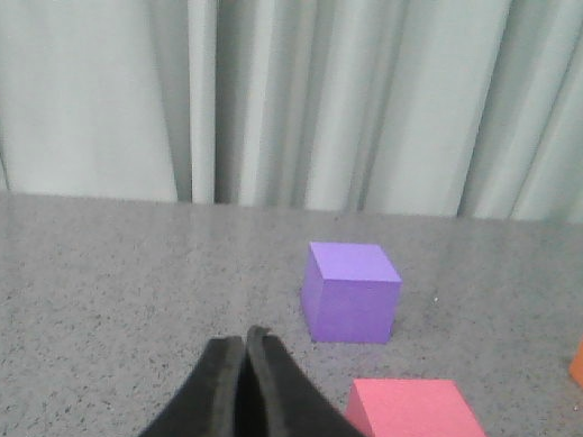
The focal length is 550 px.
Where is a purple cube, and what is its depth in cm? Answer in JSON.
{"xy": [352, 283], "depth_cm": 41.3}
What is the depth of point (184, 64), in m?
0.615
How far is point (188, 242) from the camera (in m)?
0.574
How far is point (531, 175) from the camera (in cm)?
67.9
